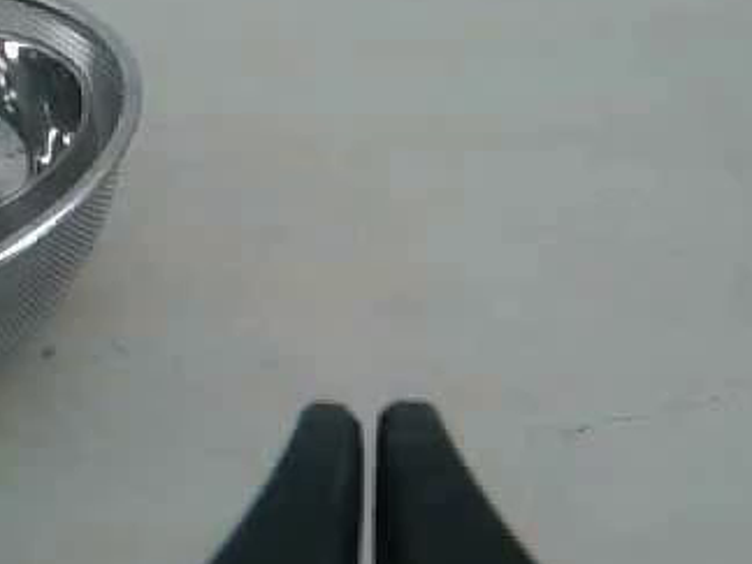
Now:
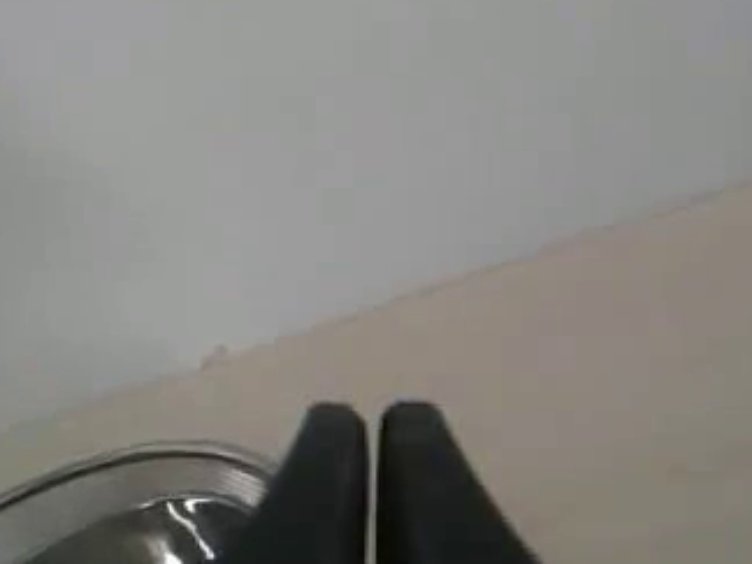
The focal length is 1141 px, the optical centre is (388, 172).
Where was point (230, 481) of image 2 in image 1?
[57, 36]
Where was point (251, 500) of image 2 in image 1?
[81, 66]
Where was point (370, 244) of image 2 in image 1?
out of view
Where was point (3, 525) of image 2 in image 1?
out of view
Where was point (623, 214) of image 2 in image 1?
out of view
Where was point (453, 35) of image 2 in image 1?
out of view
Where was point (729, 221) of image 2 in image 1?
out of view
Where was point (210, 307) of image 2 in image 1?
out of view
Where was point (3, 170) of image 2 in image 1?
out of view
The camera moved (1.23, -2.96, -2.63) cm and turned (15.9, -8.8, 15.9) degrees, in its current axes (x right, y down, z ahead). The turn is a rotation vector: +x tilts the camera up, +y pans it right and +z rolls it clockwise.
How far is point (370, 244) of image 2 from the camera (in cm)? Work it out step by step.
In image 1: out of view, so can't triangulate
Depth by eye ≈ 68.6 cm
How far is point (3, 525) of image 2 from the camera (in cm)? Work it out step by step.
In image 1: out of view, so can't triangulate
Depth by eye ≈ 49.0 cm
